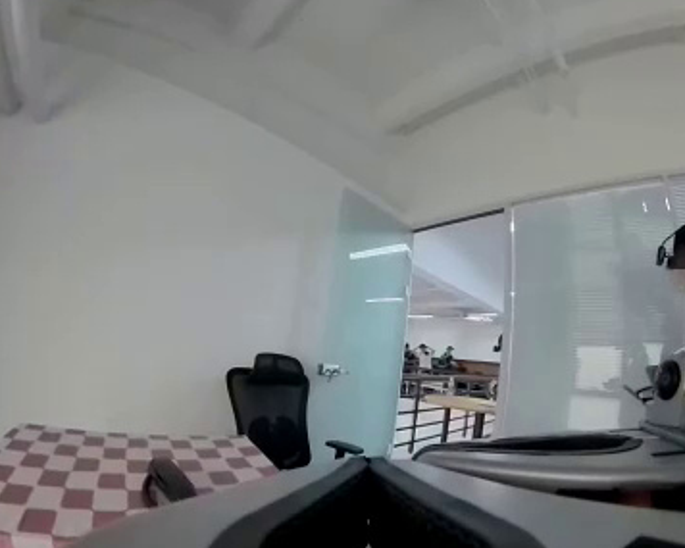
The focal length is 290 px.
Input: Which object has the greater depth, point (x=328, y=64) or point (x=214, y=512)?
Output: point (x=328, y=64)
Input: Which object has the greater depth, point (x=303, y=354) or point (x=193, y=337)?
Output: point (x=303, y=354)
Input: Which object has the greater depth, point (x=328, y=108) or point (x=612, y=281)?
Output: point (x=328, y=108)
